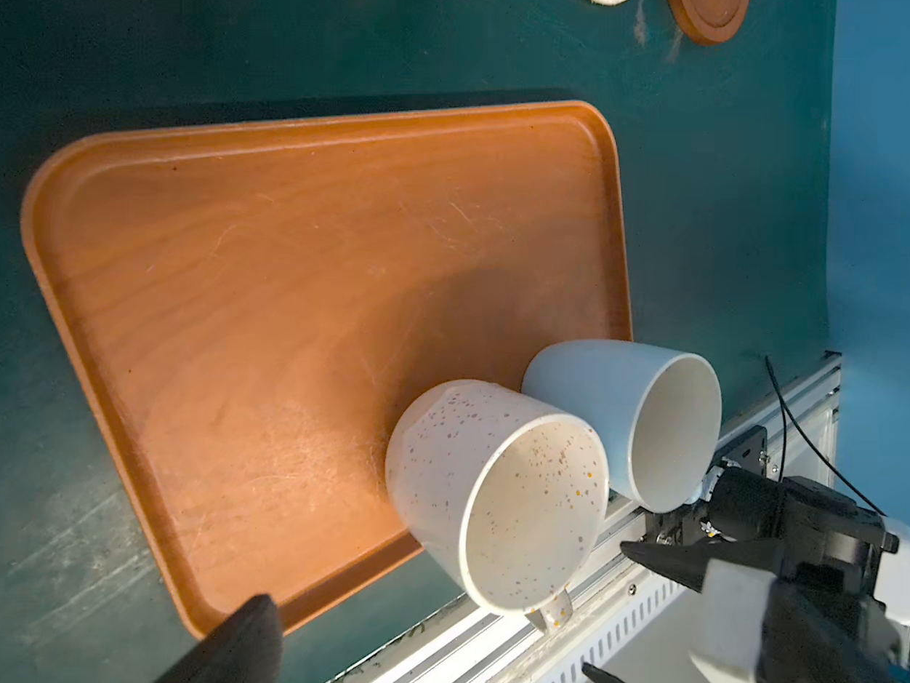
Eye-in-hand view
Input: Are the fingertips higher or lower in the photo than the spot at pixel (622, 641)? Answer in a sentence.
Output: In the photo, the fingertips appear higher than the spot at pixel (622, 641).
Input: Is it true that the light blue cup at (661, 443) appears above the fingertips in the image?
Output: Yes.
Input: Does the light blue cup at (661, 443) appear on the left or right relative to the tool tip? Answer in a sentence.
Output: Relative to the end effector, the light blue cup at (661, 443) falls on the right.
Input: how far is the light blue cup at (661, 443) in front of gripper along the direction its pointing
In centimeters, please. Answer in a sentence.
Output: Looking down the gripper's axis, the fingertips are behind the light blue cup at (661, 443) by 17.4 centimeters.
